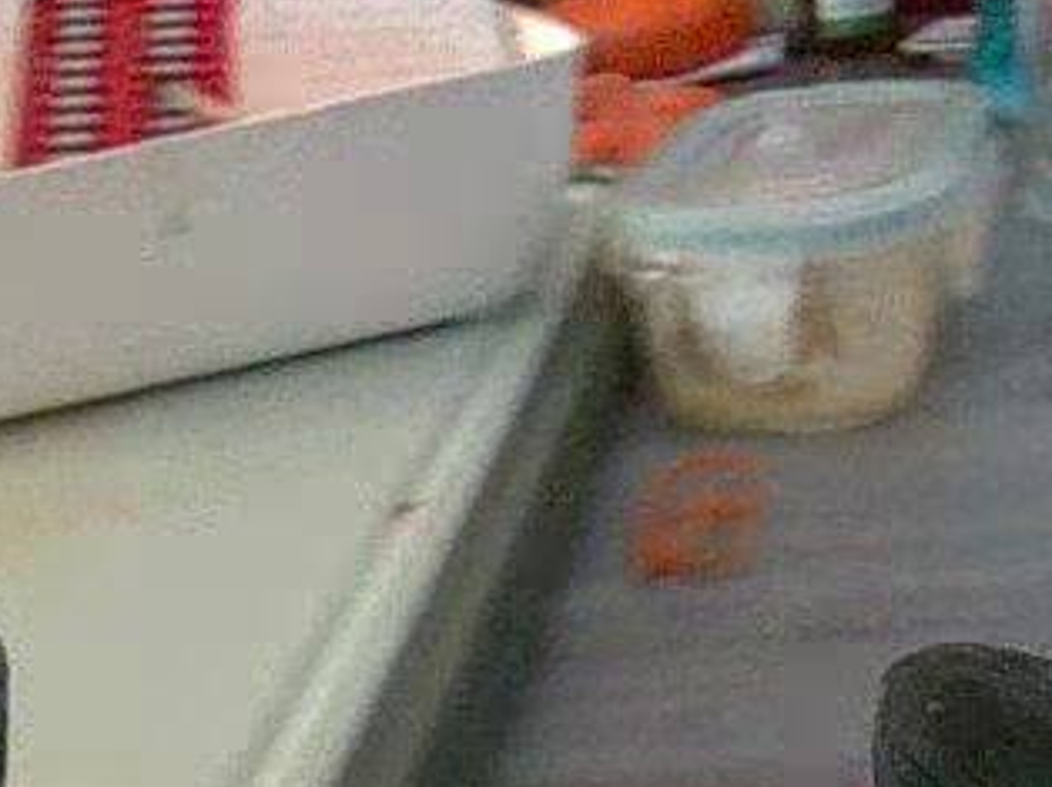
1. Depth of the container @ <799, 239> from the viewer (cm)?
Approximately 23.0 centimetres.
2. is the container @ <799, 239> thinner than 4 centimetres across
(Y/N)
N
